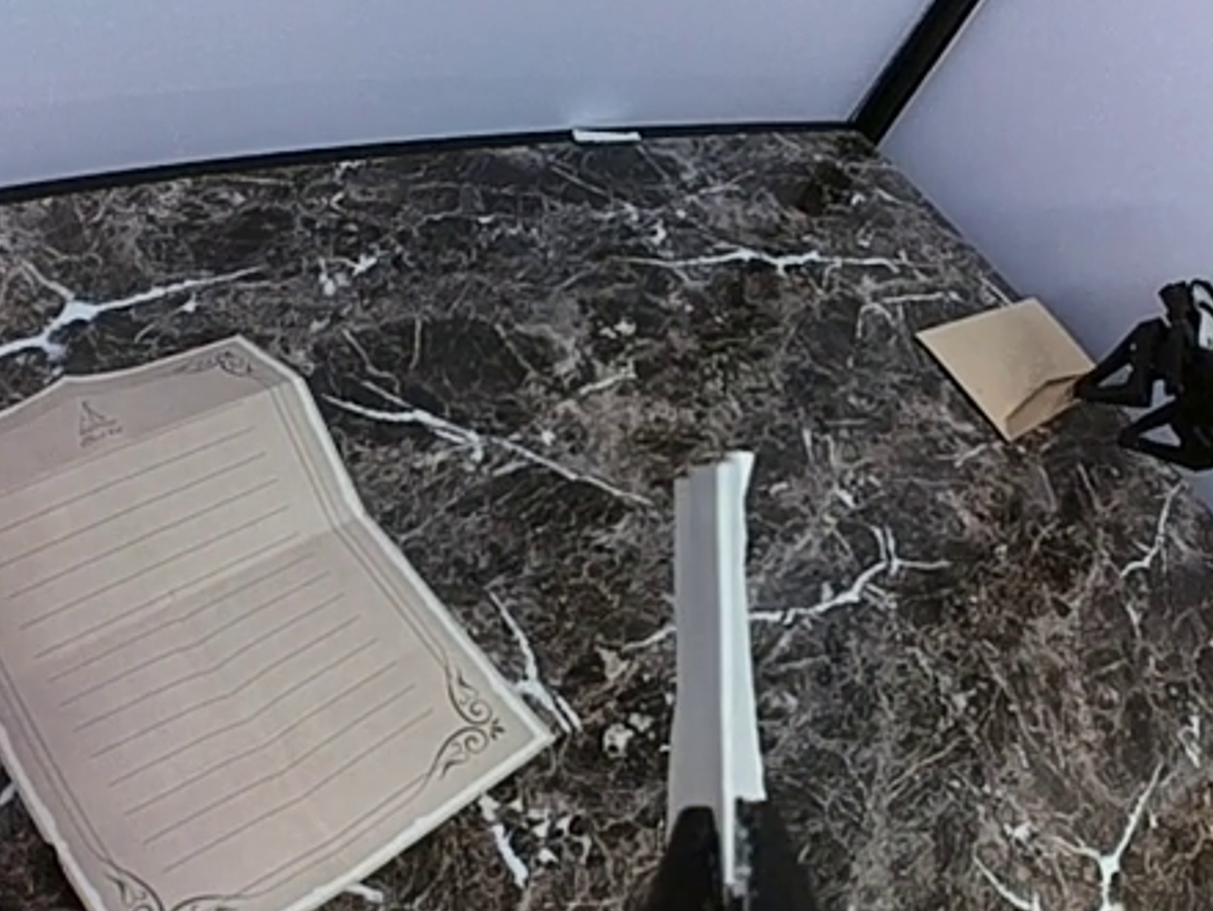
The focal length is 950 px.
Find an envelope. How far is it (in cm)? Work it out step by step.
Location: (1016, 361)
Endpoints: (974, 313), (1059, 411)
Apparent size = √((1059 - 974)² + (411 - 313)²) = 130 px
True size ≈ 10.9 cm
Distance from the camera = focal length × true size / apparent size = 950 × 10.9 / 130 = 79.7 cm
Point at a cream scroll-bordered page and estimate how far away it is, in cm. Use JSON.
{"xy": [232, 705], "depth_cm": 29.9}
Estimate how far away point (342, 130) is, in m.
0.569
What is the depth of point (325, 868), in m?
0.274
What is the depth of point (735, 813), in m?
0.083
